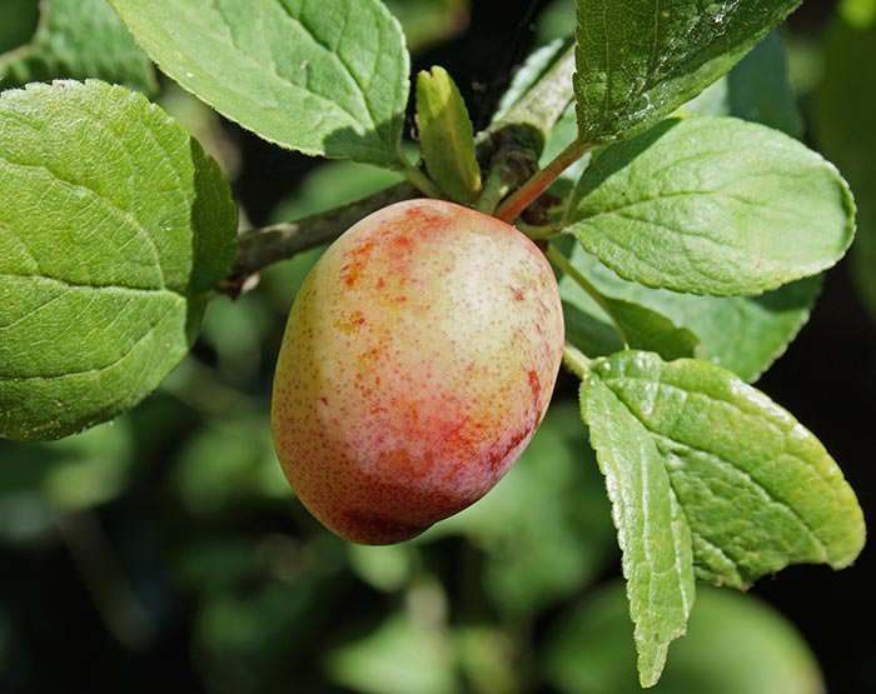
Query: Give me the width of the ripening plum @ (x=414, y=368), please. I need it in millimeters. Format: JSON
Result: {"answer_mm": 36}
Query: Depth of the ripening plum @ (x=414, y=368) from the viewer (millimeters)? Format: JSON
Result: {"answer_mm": 244}
